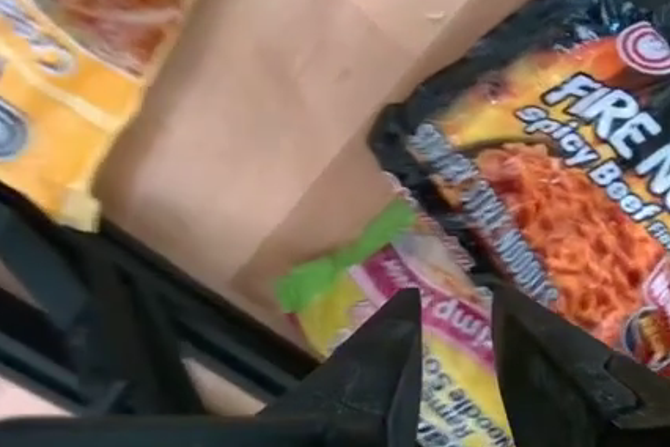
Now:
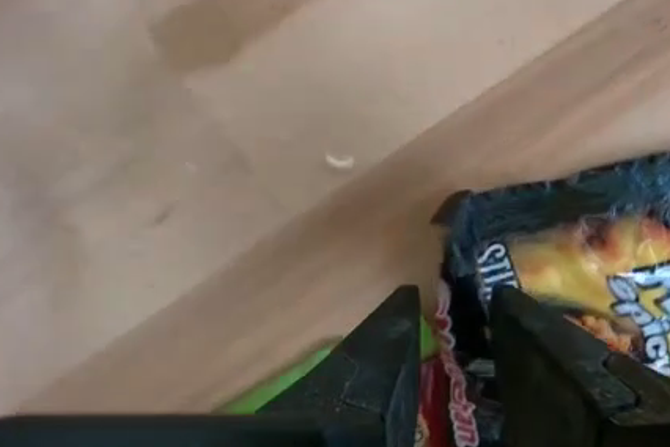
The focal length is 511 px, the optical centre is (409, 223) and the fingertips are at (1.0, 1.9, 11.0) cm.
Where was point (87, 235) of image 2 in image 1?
[307, 93]
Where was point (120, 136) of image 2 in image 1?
[312, 31]
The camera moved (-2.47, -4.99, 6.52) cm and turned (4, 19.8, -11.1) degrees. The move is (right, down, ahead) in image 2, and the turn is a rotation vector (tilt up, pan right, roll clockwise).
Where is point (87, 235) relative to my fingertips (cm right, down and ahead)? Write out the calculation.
In image 1: (307, 93)
Lens distortion: small
Without the rotation = (307, 93) rotated by (-4, -19.8, 11.1) degrees = (135, 78)
Shift in y = 78 − 235 = -157 px
Pixels from centre = 78 − 223 = -145 px
Depth = (focal length × move down − pixels from centre × move ahead) ÷ shift = (511 × (-4.99) − (-145) × 6.52) ÷ (-157) = (-2549.89 − (-945.4)) ÷ (-157) = -1604.49 ÷ (-157) = 10.2 cm
Right of the camera = (x − centre x) × depth ÷ focal length = (87 − 409) × 10.2 ÷ 511 = -6.4 cm
Down from the camera = (y − centre y) × depth ÷ focal length = (235 − 223) × 10.2 ÷ 511 = 0.2 cm
Offset = (right, down, depth) − fingertips = (-6.4, 0.2, 10.2) − (1.0, 1.9, 11.0) = (-7.4, -1.7, -0.8) cm
Between the fingers? no
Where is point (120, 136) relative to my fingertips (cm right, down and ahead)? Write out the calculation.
In image 1: (312, 31)
Lens distortion: small
Without the rotation = (312, 31) rotated by (-4, -19.8, 11.1) degrees = (156, 16)
Shift in y = 16 − 136 = -120 px
Pixels from centre = 16 − 223 = -207 px
Depth = (focal length × move down − pixels from centre × move ahead) ÷ shift = (511 × (-4.99) − (-207) × 6.52) ÷ (-120) = (-2549.89 − (-1349.64)) ÷ (-120) = -1200.25 ÷ (-120) = 10.0 cm
Right of the camera = (x − centre x) × depth ÷ focal length = (120 − 409) × 10.0 ÷ 511 = -5.7 cm
Down from the camera = (y − centre y) × depth ÷ focal length = (136 − 223) × 10.0 ÷ 511 = -1.7 cm
Offset = (right, down, depth) − fingertips = (-5.7, -1.7, 10.0) − (1.0, 1.9, 11.0) = (-6.7, -3.6, -1.0) cm
Between the fingers? no
